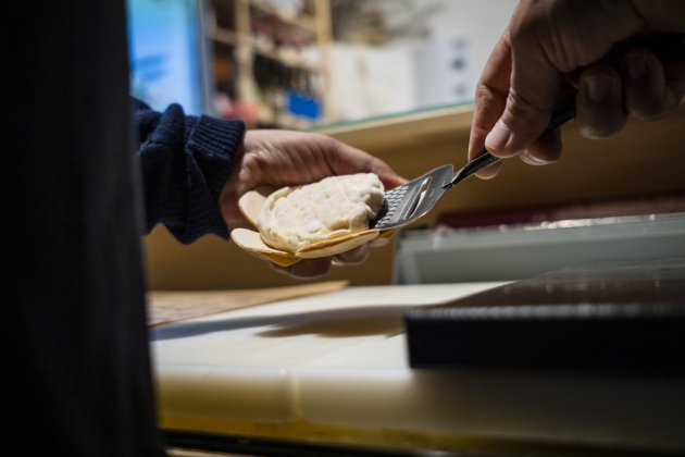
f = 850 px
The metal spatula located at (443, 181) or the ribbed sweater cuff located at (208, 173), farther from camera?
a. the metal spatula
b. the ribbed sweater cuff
b. the ribbed sweater cuff
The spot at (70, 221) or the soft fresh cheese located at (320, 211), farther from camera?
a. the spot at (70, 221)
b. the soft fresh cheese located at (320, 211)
b. the soft fresh cheese located at (320, 211)
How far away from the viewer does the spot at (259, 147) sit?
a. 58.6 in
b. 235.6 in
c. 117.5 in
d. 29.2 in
d. 29.2 in
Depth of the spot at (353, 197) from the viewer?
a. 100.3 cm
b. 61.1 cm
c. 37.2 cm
b. 61.1 cm
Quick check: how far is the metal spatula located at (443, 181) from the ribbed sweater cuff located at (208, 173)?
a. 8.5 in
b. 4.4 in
a. 8.5 in
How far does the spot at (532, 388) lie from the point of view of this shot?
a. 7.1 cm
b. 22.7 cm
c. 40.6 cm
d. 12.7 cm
c. 40.6 cm
